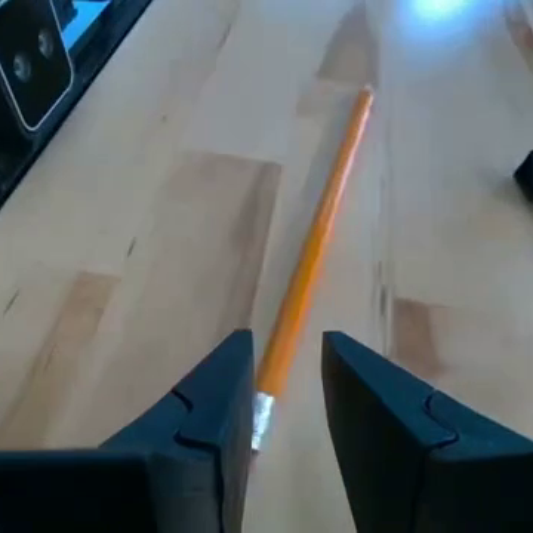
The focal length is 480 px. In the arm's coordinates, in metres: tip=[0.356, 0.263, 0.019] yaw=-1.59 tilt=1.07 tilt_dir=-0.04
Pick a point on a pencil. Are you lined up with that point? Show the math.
Pencil: pixel (290, 319)
Going straight down, the gripper lands at: (284, 401)
Error right in the image ≈ 0.004 m
Error up in the image ≈ 0.025 m
Image right, in the arm's axes = (cos(yaw), sin(yaw)) = (cos(-1.59), sin(-1.59)) = (-0.019, -1.000)
Image up, in the arm's axes = (-sin(yaw), cos(yaw)) = (1.000, -0.019)
Move = error right · image right + error up · image up = 0.004 · (-0.019, -1.000) + 0.025 · (1.000, -0.019) = (0.025, -0.004) m
Goal = tip + move = (0.356, 0.263) + (0.025, -0.004) = (0.381, 0.259) m
Length of the move = √(0.025² + (-0.004)²) = 0.025 m
Lined up (within 0.02 m)? 0.025 ≥ 0.02, so no
